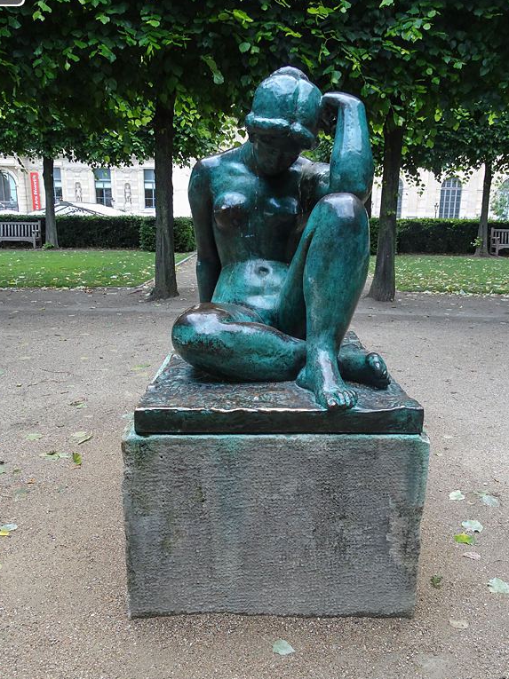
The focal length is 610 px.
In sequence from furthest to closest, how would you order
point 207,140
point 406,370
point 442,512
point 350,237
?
point 207,140 → point 406,370 → point 442,512 → point 350,237

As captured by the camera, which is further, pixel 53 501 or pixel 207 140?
pixel 207 140

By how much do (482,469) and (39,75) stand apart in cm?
633

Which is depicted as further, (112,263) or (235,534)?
(112,263)

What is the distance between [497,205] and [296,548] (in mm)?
32240

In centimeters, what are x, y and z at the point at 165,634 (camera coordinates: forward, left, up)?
(242, 36, -119)

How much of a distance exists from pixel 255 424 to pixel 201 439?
0.70 feet

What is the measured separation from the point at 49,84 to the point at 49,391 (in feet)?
14.0

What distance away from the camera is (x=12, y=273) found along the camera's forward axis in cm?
1458

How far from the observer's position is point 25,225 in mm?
23535

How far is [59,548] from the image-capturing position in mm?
3018

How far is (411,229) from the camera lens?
24.5m

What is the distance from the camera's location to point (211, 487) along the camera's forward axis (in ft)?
7.72

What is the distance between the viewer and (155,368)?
630 cm

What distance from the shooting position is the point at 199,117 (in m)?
11.0

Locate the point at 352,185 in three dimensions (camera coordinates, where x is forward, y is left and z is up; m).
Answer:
(2.52, -0.40, 0.63)

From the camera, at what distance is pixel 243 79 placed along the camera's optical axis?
720cm

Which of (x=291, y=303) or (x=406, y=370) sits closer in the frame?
(x=291, y=303)

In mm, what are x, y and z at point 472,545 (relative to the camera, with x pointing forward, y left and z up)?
(3070, -1123, -1063)

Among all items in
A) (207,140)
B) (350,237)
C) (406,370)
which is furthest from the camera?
(207,140)

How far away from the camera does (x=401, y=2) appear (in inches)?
275

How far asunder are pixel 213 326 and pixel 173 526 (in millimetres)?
823

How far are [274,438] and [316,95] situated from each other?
1434mm
